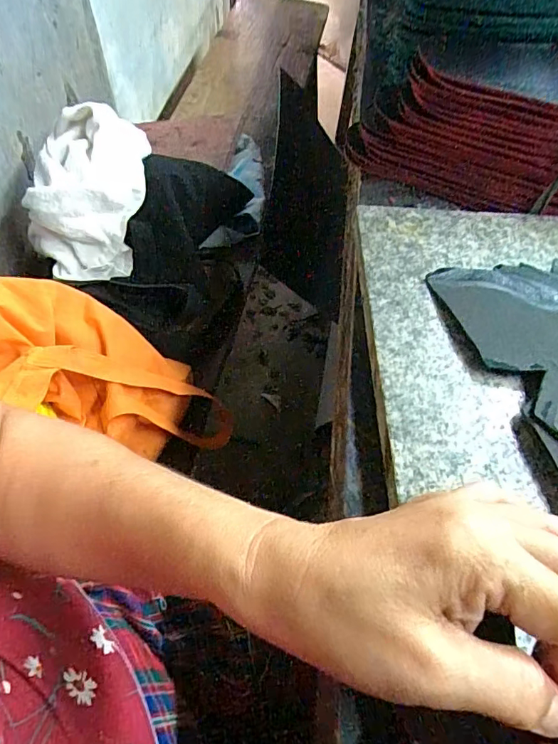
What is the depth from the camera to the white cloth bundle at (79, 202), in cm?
62.6
